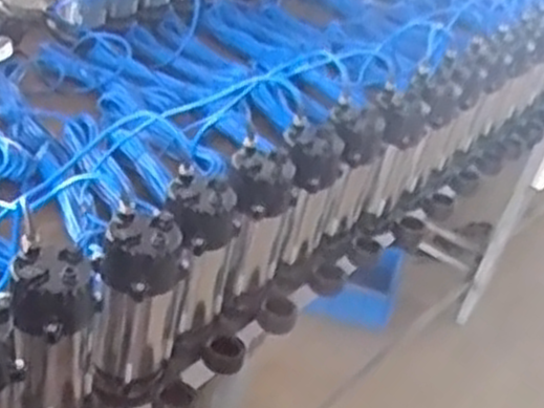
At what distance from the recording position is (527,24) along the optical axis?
74.07 inches

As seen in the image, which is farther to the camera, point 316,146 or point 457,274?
point 457,274

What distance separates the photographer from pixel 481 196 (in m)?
2.903

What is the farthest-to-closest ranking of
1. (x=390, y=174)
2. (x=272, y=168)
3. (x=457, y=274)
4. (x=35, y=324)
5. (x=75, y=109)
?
(x=457, y=274)
(x=75, y=109)
(x=390, y=174)
(x=272, y=168)
(x=35, y=324)

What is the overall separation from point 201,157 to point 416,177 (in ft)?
1.246

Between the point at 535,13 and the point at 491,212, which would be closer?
the point at 535,13

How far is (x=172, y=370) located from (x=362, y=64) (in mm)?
777

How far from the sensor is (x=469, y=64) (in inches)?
62.79

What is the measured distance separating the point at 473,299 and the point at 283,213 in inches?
58.76

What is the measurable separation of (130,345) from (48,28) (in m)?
0.997

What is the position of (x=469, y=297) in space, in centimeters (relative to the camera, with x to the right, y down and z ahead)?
(57.1, 27.9, 249.4)

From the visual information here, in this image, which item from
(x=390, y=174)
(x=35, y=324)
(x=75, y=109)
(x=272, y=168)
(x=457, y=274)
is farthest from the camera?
(x=457, y=274)

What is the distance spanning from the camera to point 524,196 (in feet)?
7.892

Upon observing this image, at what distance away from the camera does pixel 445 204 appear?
1.546 meters

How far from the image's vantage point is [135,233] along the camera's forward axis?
0.906 metres

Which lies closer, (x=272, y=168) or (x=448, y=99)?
(x=272, y=168)

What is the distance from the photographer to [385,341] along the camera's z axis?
2.153m

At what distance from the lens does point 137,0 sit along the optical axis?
186.4 cm

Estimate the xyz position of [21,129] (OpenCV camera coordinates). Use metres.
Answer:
(-0.439, -0.132, 1.420)

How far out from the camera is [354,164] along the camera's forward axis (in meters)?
1.268

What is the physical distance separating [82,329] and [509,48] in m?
1.172

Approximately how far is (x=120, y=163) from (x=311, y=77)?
56.1 cm

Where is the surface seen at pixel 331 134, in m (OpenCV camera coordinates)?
(0.083, -0.097, 1.224)
